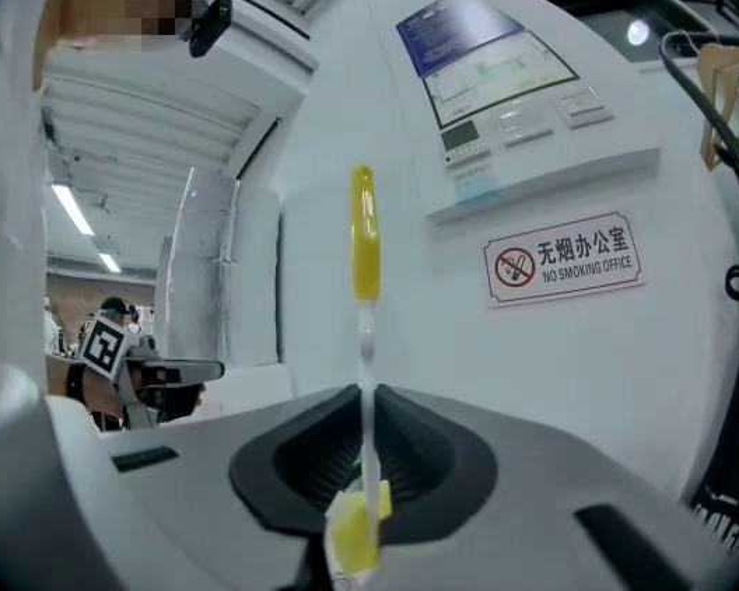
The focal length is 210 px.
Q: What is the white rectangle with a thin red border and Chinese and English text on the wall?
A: A no smoking sign
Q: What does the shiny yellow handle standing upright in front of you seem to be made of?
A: It seems to be made of plastic.
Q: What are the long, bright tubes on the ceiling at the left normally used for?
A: Lighting the room
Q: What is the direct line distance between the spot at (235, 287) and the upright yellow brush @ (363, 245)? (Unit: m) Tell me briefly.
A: 0.673m
